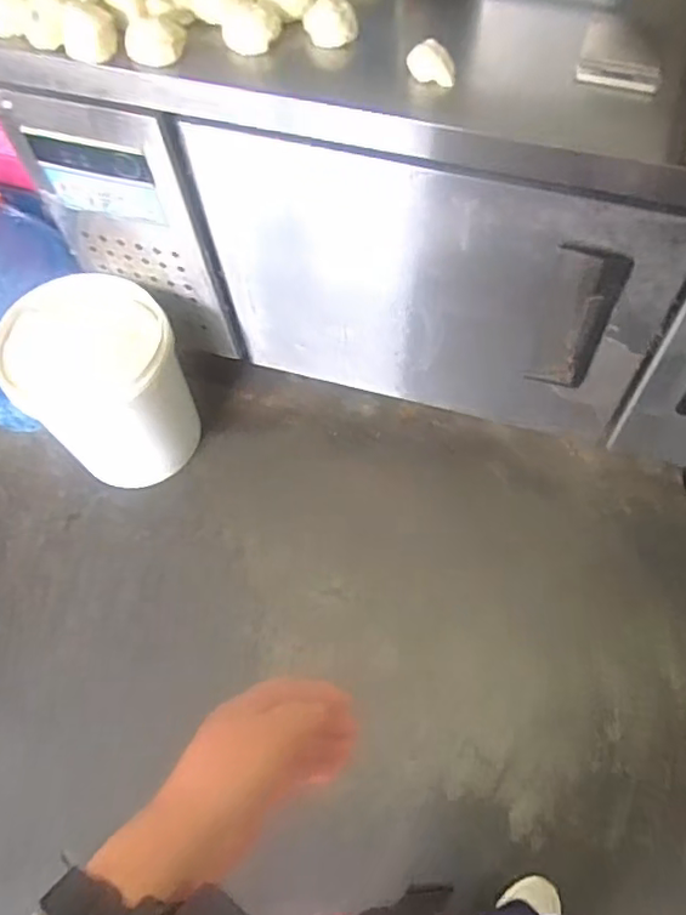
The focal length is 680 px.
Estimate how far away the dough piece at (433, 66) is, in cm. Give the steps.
Endpoints: (431, 38), (431, 84)
Real span ≈ 5.8 cm
Span in pixels = 84 - 38 = 46 px
Distance = focal length * real span / span in pixels = 680 * 5.8 / 46 = 85.7 cm
